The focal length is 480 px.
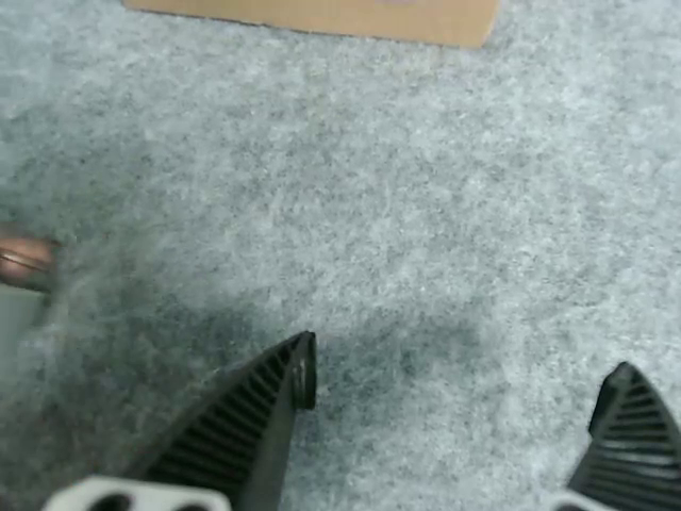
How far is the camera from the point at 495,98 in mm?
182

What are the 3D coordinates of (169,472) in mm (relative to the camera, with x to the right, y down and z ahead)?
(-30, 35, 79)

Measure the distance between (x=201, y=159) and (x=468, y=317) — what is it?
10.7 centimetres

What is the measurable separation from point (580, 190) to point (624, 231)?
20 mm

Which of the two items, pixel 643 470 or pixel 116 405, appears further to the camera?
pixel 116 405

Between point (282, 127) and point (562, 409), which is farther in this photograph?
point (282, 127)

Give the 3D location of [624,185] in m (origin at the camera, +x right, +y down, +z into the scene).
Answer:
(0.096, -0.025, 0.172)

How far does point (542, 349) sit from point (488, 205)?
5.1 cm

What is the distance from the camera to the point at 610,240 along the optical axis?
0.540 ft

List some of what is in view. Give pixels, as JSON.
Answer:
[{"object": "cardboard box", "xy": [320, 16]}]

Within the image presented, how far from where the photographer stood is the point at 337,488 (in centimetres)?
13.8

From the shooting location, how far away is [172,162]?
6.70 inches

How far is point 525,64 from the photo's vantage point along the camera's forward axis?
188mm

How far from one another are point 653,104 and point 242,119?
0.156 m

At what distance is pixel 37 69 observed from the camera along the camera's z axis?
181 mm

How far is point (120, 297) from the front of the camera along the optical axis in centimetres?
15.4

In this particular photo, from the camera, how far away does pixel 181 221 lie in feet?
0.535

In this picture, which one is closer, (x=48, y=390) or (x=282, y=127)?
(x=48, y=390)
